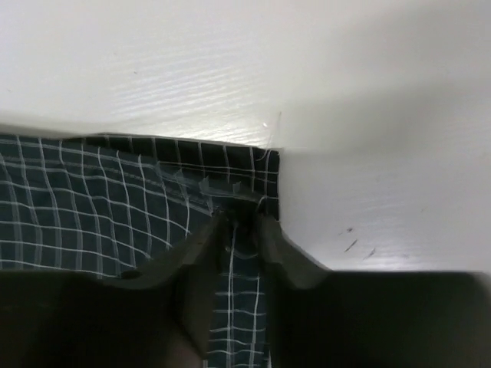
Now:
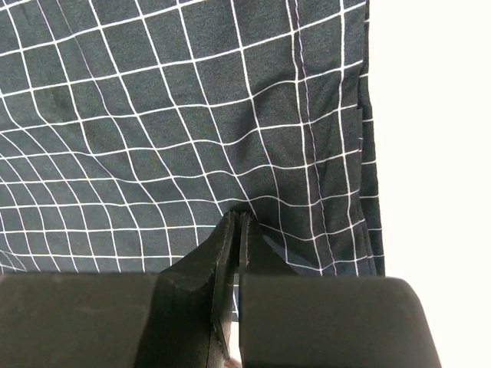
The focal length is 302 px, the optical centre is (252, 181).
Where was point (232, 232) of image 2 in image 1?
on the gripper
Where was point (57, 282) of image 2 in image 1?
on the gripper
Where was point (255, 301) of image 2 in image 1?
on the gripper
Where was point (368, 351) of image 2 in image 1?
on the gripper
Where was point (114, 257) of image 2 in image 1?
out of view
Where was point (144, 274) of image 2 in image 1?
on the gripper
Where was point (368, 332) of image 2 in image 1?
on the gripper
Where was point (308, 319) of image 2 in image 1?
on the gripper
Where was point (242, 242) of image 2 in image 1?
on the gripper
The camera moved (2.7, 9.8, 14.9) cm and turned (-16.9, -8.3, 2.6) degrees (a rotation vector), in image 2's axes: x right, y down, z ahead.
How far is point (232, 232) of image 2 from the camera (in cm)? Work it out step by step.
Match in image 1: it moves with the camera, so can't triangulate
Estimated depth ≈ 11.5 cm
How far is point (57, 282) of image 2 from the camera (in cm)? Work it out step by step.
Match in image 1: it moves with the camera, so can't triangulate
Estimated depth ≈ 3.3 cm
